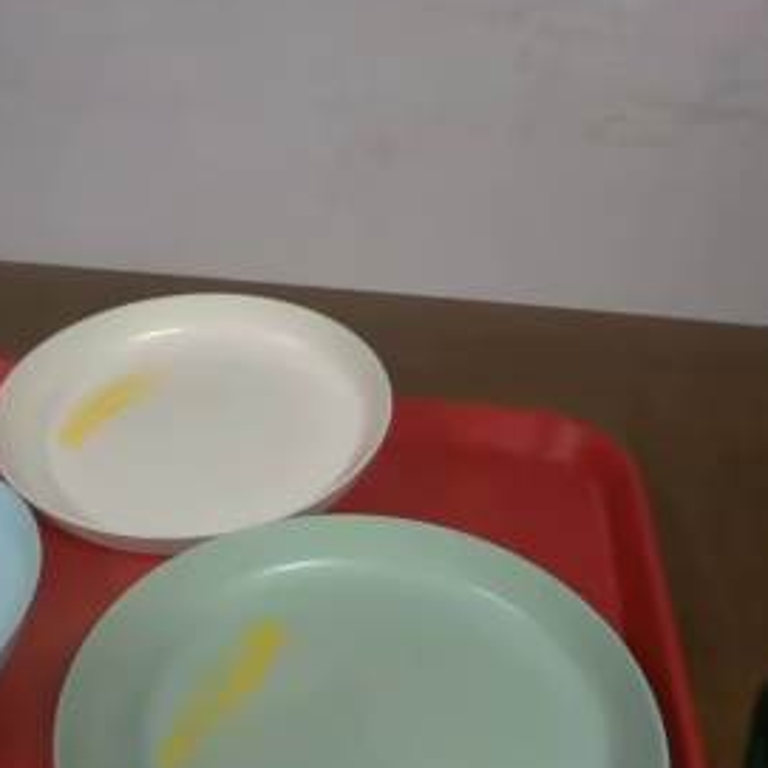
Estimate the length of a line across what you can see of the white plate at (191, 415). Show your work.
Actual size ≈ 18.7 cm
Edges: (3, 473), (377, 359)
Size in pixels = √((377 − 3)² + (473 − 359)²) = 391 px
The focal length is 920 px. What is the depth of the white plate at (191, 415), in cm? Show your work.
Depth = focal length × actual size ÷ size in pixels = 920 × 18.7 ÷ 391 = 44.0 cm
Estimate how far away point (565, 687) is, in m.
0.32
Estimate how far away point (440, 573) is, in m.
0.36
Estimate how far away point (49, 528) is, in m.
0.40
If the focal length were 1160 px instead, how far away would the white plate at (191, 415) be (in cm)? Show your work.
Depth = focal length × actual size ÷ size in pixels = 1160 × 18.7 ÷ 391 = 55.5 cm
